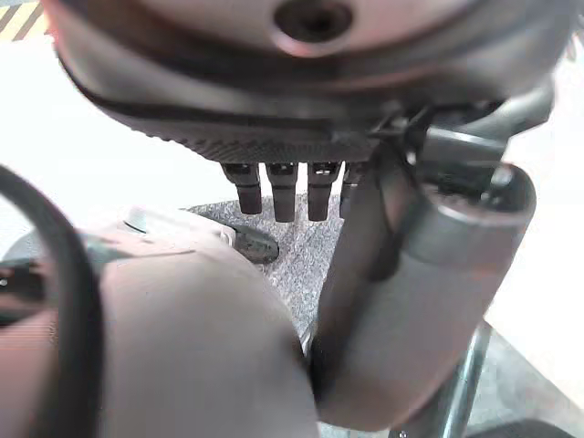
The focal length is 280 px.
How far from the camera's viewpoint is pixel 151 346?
0.07m

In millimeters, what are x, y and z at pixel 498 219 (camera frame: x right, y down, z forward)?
(42, -2, 59)

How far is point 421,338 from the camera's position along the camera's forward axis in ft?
0.24

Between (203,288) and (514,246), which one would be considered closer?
(514,246)

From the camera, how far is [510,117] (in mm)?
55

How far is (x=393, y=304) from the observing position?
2.77 inches

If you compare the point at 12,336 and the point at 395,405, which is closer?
the point at 12,336

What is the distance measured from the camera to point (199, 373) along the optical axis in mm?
72

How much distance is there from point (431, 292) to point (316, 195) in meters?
0.09

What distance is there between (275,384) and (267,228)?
53.4cm

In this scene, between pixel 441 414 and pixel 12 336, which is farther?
pixel 441 414

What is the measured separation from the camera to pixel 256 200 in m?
0.15

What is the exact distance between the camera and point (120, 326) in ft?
0.23

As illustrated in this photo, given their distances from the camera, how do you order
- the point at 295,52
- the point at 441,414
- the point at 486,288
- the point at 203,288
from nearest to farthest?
the point at 295,52 < the point at 486,288 < the point at 203,288 < the point at 441,414

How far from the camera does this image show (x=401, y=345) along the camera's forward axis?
77mm

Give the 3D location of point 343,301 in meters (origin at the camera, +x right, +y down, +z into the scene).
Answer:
(0.012, 0.021, 0.081)

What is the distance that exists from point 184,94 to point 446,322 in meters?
0.08

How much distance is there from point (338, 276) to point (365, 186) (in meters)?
0.03

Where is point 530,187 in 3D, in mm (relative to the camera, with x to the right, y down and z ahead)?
(55, -10, 67)

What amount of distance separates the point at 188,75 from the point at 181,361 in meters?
0.07

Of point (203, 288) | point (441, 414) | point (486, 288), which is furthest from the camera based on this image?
point (441, 414)

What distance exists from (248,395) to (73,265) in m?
0.06

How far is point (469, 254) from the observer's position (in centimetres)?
6.1
